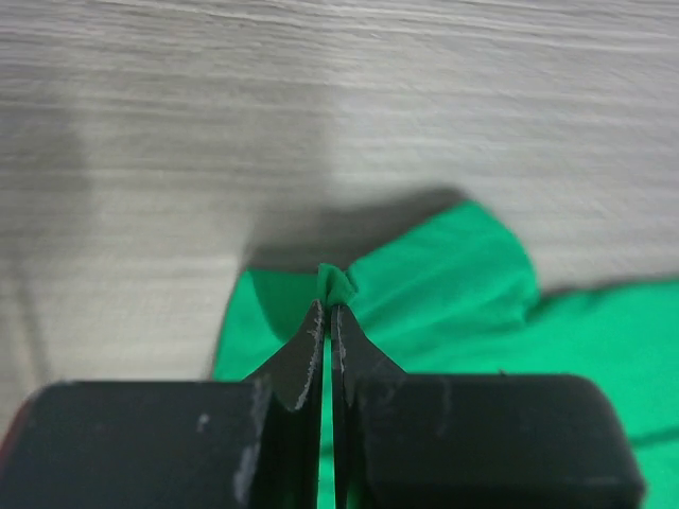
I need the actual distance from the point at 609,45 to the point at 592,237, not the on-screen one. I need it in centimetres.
Around 10.4 cm
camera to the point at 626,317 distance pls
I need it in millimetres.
Around 272 mm
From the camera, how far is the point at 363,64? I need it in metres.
Around 0.186 m
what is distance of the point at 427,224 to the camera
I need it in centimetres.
Around 21.8 cm
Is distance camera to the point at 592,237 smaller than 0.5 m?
Yes
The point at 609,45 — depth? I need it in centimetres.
Around 20.4 cm
